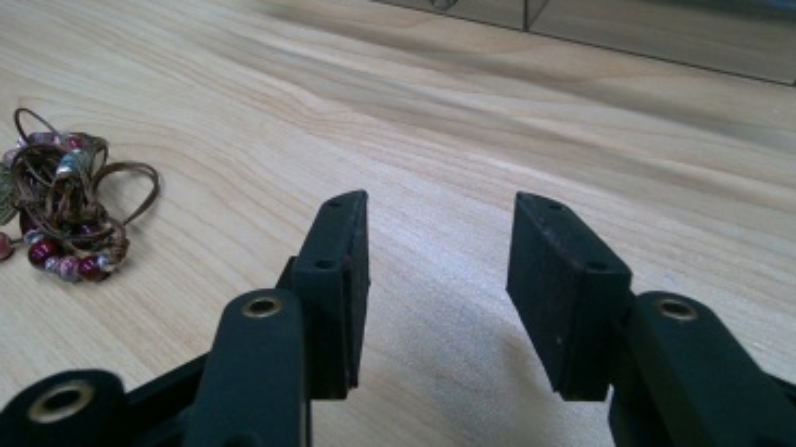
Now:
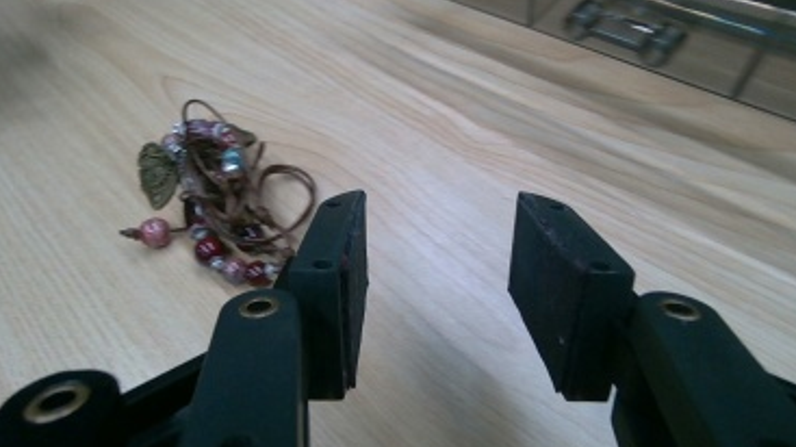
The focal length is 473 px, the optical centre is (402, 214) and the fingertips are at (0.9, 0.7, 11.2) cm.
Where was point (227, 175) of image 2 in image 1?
[57, 177]
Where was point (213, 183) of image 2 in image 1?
[49, 188]
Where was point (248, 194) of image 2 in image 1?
[81, 193]
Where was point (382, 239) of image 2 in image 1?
[224, 217]
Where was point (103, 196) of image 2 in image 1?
out of view
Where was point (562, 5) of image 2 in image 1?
out of view
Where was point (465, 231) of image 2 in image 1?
[298, 196]
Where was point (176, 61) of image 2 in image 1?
[34, 82]
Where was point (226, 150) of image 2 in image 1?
[64, 156]
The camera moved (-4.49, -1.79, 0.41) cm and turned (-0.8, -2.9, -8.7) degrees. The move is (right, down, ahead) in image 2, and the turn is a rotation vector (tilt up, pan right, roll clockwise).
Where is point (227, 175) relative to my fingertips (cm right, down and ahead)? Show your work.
Match in image 1: (57, 177)
Lens distortion: small
With the camera's turn undone = (57, 177) rotated by (0.8, 2.9, 8.7) degrees = (101, 123)
Shift in x = 101 - 227 = -126 px
Pixels from centre = 101 - 402 = -301 px
Depth = (focal length * move right - pixels from centre * move ahead) / shift = (473 * (-4.49) - (-301) * 0.41) / (-126) = (-2123.77 - (-123.41)) / (-126) = -2000.36 / (-126) = 15.9 cm
Right of the camera = (x - centre x) * depth / focal length = (227 - 402) * 15.9 / 473 = -5.9 cm
Down from the camera = (y - centre y) * depth / focal length = (175 - 214) * 15.9 / 473 = -1.3 cm
From the fingertips = (right, down, depth) - fingertips = (-5.9, -1.3, 15.9) - (0.9, 0.7, 11.2) = (-6.8, -2.0, 4.7) cm
If I closed now, would that point be between the fingertips? no
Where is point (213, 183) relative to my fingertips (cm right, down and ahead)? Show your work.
Match in image 1: (49, 188)
Lens distortion: small
With the camera's turn undone = (49, 188) rotated by (0.8, 2.9, 8.7) degrees = (92, 133)
Shift in x = 92 - 213 = -121 px
Pixels from centre = 92 - 402 = -310 px
Depth = (focal length * move right - pixels from centre * move ahead) / shift = (473 * (-4.49) - (-310) * 0.41) / (-121) = (-2123.77 - (-127.1)) / (-121) = -1996.67 / (-121) = 16.5 cm
Right of the camera = (x - centre x) * depth / focal length = (213 - 402) * 16.5 / 473 = -6.6 cm
Down from the camera = (y - centre y) * depth / focal length = (183 - 214) * 16.5 / 473 = -1.1 cm
From the fingertips = (right, down, depth) - fingertips = (-6.6, -1.1, 16.5) - (0.9, 0.7, 11.2) = (-7.5, -1.8, 5.3) cm
If I closed now, would that point be between the fingertips? no
